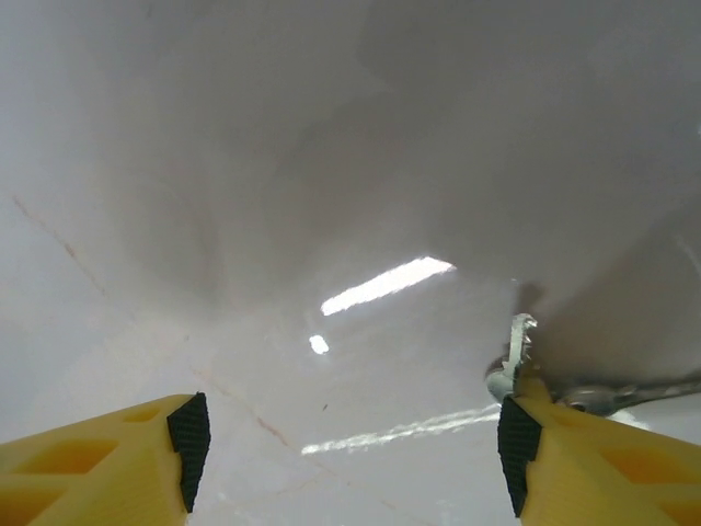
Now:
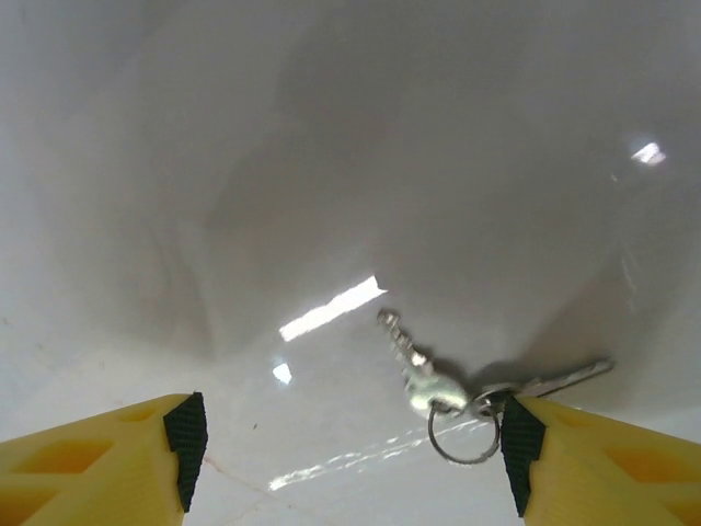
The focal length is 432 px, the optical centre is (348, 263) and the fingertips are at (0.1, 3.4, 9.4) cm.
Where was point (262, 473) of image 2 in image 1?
[321, 447]
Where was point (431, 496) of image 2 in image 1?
[483, 481]
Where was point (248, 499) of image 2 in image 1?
[308, 472]
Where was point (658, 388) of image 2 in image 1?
out of view
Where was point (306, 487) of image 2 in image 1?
[363, 462]
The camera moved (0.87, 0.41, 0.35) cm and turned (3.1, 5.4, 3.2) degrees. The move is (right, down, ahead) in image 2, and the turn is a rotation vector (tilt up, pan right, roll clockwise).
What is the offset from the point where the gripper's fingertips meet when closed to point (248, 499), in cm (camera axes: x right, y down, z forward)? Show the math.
Match in image 1: (308, 472)
Lens distortion: small
Without the rotation = (308, 472) rotated by (-3.1, -5.4, -3.2) degrees = (278, 508)
Shift in x = 278 - 248 = 30 px
Pixels from centre = 278 - 348 = -70 px
Depth = (focal length * move right - pixels from centre * move ahead) / shift = (432 * 0.87 - (-70) * 0.35) / 30 = (375.84 - (-24.5)) / 30 = 400.34 / 30 = 13.3 cm
Right of the camera = (x - centre x) * depth / focal length = (248 - 348) * 13.3 / 432 = -3.1 cm
Down from the camera = (y - centre y) * depth / focal length = (499 - 263) * 13.3 / 432 = 7.3 cm
From the fingertips = (right, down, depth) - fingertips = (-3.1, 7.3, 13.3) - (0.1, 3.4, 9.4) = (-3.2, 3.9, 3.9) cm
Would the fingertips close on that exact spot? no
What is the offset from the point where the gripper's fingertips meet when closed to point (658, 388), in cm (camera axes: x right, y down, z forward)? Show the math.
Match in image 1: out of view, so can't triangulate
Depth ≈ 8.8 cm
Right of the camera = (x - centre x) * depth / focal length = (658 - 348) * 8.8 / 432 = 6.3 cm
Down from the camera = (y - centre y) * depth / focal length = (388 - 263) * 8.8 / 432 = 2.5 cm
From the fingertips = (right, down, depth) - fingertips = (6.3, 2.5, 8.8) - (0.1, 3.4, 9.4) = (6.2, -0.9, -0.6) cm
Would the fingertips close on that exact spot? no
